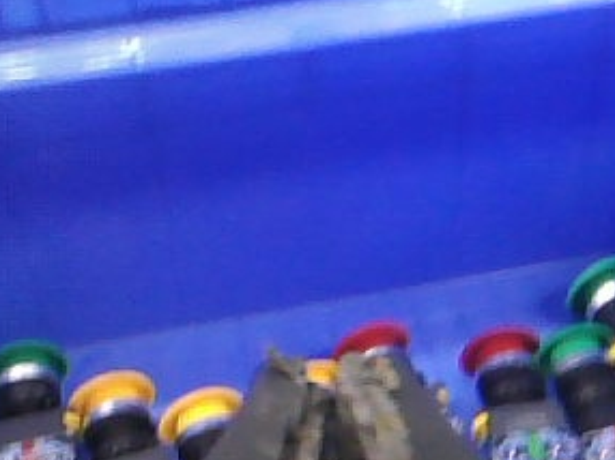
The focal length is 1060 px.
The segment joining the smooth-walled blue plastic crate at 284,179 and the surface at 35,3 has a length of 0.324 m.
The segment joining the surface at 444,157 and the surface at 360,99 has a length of 0.055 m.
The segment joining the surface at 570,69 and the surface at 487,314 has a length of 0.129 m.
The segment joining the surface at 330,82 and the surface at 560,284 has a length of 0.174 m.
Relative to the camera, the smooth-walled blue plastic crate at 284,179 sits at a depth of 0.468 m.
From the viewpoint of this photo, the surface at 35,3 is 0.710 m away.
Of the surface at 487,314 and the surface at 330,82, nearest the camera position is the surface at 330,82.
